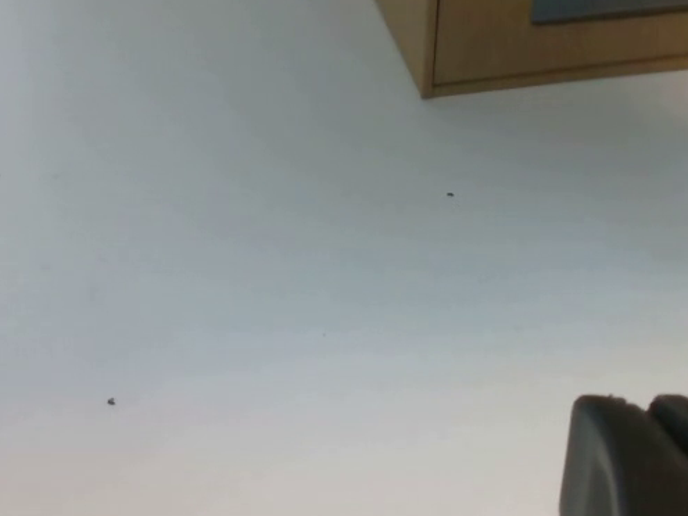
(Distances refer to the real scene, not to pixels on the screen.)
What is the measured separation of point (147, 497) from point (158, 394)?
3.6 centimetres

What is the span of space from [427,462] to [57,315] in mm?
136

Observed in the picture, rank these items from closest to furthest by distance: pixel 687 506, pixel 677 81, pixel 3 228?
pixel 687 506 → pixel 3 228 → pixel 677 81

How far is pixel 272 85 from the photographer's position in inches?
15.71

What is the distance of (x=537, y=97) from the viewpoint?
1.267ft

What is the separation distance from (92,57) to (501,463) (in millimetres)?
293

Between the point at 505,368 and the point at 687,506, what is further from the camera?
the point at 505,368

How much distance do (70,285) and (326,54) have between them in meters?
0.186

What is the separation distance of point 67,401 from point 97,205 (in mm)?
98

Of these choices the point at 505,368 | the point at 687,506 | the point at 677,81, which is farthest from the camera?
the point at 677,81

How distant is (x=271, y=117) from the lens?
0.379 metres

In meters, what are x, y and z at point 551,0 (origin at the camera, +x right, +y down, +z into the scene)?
(0.090, -0.112, 0.375)

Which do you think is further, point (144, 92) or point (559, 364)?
point (144, 92)

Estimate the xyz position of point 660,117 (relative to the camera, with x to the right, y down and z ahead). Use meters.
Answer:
(0.137, -0.061, 0.373)

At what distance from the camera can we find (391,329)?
0.282 metres

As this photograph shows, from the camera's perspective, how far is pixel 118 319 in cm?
28.6

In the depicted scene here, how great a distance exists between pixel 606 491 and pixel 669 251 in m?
0.232

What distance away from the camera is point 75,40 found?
434 mm

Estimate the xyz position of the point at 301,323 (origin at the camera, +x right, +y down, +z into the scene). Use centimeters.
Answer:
(-1.4, 2.2, 28.4)

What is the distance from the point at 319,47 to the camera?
1.396 feet

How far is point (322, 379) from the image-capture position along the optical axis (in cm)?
26.7

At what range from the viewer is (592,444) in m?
0.105

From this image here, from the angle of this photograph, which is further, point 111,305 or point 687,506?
point 111,305
